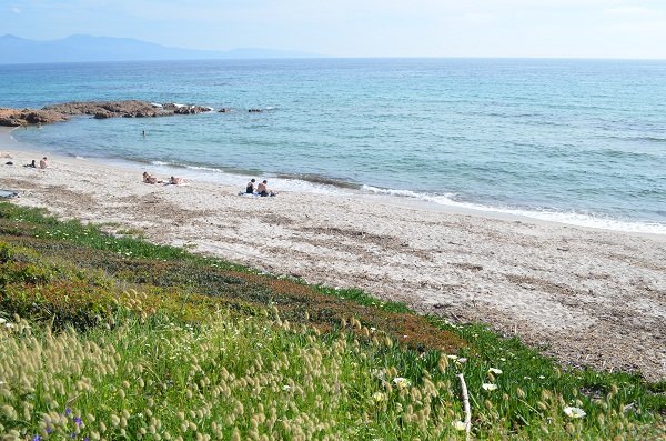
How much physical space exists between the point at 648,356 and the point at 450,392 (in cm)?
903

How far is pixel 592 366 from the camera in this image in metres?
12.0

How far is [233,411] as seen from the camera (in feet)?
16.4

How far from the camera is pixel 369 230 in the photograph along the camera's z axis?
76.0 ft

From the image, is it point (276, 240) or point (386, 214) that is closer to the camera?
point (276, 240)

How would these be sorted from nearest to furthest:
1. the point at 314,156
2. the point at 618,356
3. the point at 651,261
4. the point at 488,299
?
1. the point at 618,356
2. the point at 488,299
3. the point at 651,261
4. the point at 314,156

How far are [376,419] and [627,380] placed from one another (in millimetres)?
6858

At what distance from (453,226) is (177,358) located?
19.2 metres

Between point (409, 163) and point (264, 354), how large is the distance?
3578 cm

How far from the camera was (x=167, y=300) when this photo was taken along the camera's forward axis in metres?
10.1

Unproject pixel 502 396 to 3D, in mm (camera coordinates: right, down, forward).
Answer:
(1761, 1825, 6348)

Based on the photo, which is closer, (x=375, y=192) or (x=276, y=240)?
(x=276, y=240)

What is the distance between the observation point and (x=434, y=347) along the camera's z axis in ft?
33.0

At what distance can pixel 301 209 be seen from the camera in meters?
26.7

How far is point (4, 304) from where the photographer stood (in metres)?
9.20

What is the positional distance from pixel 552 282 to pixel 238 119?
186 feet

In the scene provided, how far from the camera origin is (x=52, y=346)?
5.66 m

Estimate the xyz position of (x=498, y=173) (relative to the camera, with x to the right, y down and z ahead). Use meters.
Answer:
(10.35, -2.91, 38.06)

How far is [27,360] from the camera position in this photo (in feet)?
17.3

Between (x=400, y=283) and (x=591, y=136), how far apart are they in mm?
41866

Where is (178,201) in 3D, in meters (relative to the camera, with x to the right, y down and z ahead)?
(-7.01, -0.85, 27.62)

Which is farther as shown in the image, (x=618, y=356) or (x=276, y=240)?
(x=276, y=240)

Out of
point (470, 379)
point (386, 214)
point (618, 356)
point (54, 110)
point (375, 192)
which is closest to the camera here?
point (470, 379)
